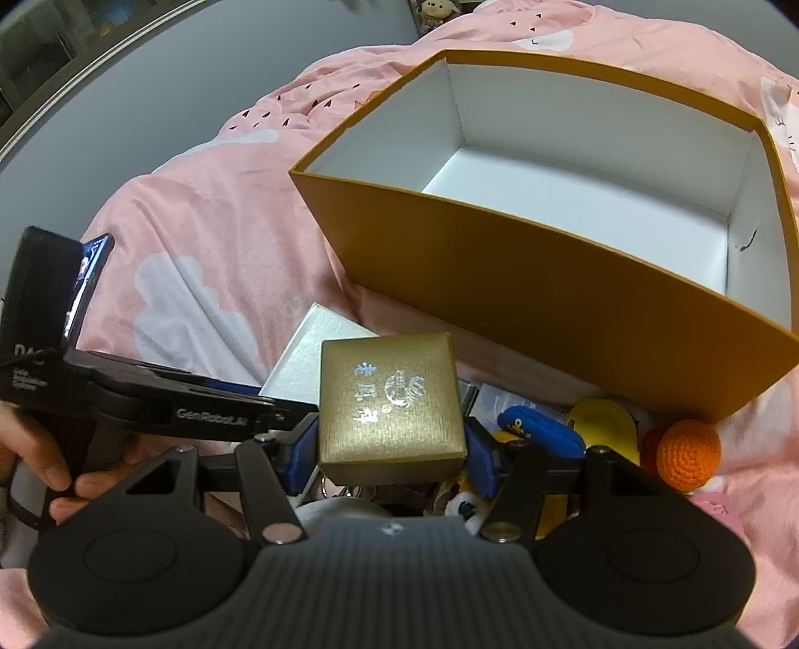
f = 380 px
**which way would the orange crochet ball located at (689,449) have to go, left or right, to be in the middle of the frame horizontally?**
left

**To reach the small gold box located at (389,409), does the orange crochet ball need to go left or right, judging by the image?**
left

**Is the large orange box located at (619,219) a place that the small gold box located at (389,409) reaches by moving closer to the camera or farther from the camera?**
farther

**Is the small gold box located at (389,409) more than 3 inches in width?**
nope

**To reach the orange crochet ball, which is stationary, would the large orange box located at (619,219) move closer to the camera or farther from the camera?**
closer

